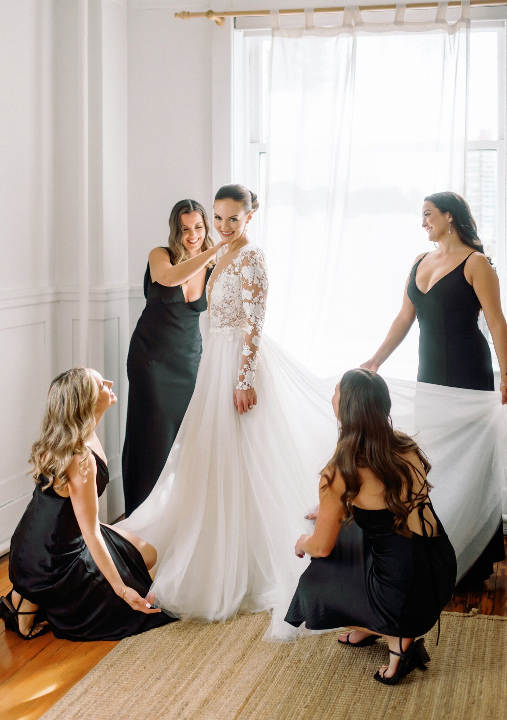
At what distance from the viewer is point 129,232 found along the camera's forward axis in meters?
3.68

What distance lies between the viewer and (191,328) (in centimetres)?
324

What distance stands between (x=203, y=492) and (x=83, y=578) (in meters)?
0.53

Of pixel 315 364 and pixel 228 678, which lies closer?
pixel 228 678

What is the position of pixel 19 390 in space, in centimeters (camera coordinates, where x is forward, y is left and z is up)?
(322, 112, -14)

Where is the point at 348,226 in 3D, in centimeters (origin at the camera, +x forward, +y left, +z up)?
(332, -47, 66)

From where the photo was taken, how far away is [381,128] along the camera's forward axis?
3.24 meters

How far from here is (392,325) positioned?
3.04 metres

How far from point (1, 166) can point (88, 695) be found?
2.22m

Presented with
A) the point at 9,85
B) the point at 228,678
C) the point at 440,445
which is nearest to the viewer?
the point at 228,678

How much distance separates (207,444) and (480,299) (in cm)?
125

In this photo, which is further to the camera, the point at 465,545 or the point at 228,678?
the point at 465,545

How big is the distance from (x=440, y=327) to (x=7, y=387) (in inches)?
77.6

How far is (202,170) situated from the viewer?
3533 millimetres

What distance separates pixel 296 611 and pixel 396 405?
2.86 feet

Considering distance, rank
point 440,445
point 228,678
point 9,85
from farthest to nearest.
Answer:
point 9,85 → point 440,445 → point 228,678

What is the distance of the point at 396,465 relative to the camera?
2.02 metres

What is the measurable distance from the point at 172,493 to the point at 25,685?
857 mm

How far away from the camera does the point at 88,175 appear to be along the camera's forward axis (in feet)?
11.1

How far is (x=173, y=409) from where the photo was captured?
3.23 m

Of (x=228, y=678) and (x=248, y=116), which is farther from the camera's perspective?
(x=248, y=116)

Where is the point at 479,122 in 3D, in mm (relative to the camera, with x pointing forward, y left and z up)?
(3393, -1139, 1196)

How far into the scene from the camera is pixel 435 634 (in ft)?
7.91
